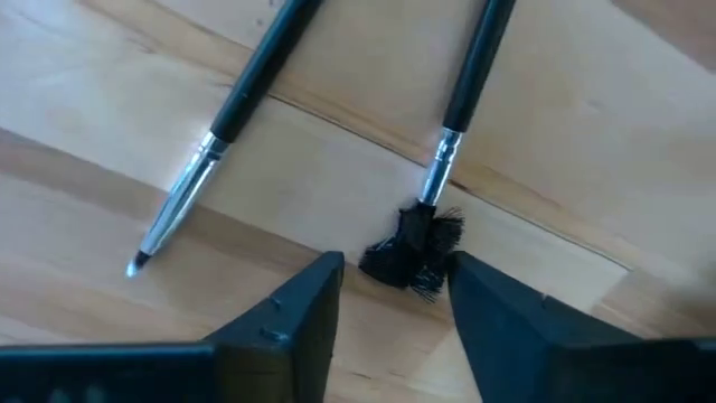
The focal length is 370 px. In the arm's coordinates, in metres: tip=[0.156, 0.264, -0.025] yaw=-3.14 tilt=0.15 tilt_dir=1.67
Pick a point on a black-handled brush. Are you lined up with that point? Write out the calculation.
Black-handled brush: at (401, 261)
Spot straight below the gripper: (400, 263)
Gap right in the image ~ -0.001 m
Gap up in the image ~ 0.008 m
Image right, in the arm's axes = (cos(yaw), sin(yaw)) = (cos(-3.14), sin(-3.14)) = (-1.000, -0.002)
Image up, in the arm's axes = (-sin(yaw), cos(yaw)) = (0.002, -1.000)
Move = gap right * image right + gap up * image up = -0.001 * (-1.000, -0.002) + 0.008 * (0.002, -1.000) = (0.001, -0.008) m
Target = tip + move = (0.156, 0.264) + (0.001, -0.008) = (0.157, 0.256) m
Distance to move = sqrt(0.001**2 + (-0.008)**2) = 0.008 m
Lined up (within 0.02 m)? 0.008 < 0.02, so yes
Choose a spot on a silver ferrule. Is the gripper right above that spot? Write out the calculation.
Silver ferrule: at (439, 172)
Spot straight below the gripper: (400, 263)
Gap right in the image ~ 0.007 m
Gap up in the image ~ 0.033 m
Image right, in the arm's axes = (cos(yaw), sin(yaw)) = (cos(-3.14), sin(-3.14)) = (-1.000, -0.002)
Image up, in the arm's axes = (-sin(yaw), cos(yaw)) = (0.002, -1.000)
Move = gap right * image right + gap up * image up = 0.007 * (-1.000, -0.002) + 0.033 * (0.002, -1.000) = (-0.007, -0.033) m
Target = tip + move = (0.156, 0.264) + (-0.007, -0.033) = (0.149, 0.231) m
Distance to move = sqrt((-0.007)**2 + (-0.033)**2) = 0.034 m
Lined up (within 0.02 m)? 0.034 >= 0.02, so no
